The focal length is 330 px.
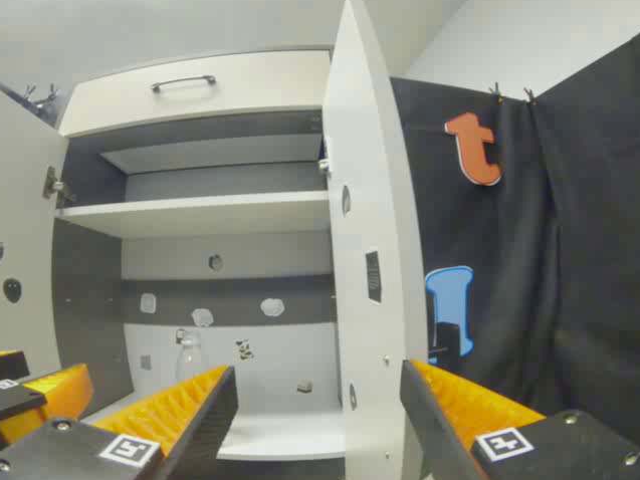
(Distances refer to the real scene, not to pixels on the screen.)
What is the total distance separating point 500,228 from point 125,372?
1.071 meters

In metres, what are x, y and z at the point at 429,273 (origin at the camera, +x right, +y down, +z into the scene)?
(0.281, 0.099, 0.788)

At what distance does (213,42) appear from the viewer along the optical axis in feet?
4.786

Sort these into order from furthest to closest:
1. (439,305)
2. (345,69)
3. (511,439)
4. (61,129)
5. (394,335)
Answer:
(439,305) > (61,129) > (345,69) > (394,335) > (511,439)

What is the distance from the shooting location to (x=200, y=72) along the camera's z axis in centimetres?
42.7

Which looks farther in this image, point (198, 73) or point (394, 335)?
point (198, 73)

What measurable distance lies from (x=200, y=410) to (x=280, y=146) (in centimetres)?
54.8

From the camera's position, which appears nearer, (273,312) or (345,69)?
(345,69)

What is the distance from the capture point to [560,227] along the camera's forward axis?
2.726ft

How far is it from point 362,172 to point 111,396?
0.676m

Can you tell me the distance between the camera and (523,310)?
2.605ft

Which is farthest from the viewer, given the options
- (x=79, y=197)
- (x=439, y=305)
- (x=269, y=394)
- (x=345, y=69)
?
(x=439, y=305)

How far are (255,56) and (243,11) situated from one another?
134.2 centimetres

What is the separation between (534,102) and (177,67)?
1156mm

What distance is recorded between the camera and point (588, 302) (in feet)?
2.295

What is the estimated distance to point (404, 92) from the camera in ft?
2.875

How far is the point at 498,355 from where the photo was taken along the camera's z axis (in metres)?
0.779

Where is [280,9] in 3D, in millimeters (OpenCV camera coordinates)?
(-203, -1388, 1293)

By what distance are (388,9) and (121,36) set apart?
151.4 cm

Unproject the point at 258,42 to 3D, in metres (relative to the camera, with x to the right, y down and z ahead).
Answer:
(-0.355, -1.308, 1.534)

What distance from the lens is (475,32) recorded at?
119.8cm

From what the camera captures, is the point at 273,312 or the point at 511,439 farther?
the point at 273,312

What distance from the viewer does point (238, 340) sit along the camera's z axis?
0.675 metres
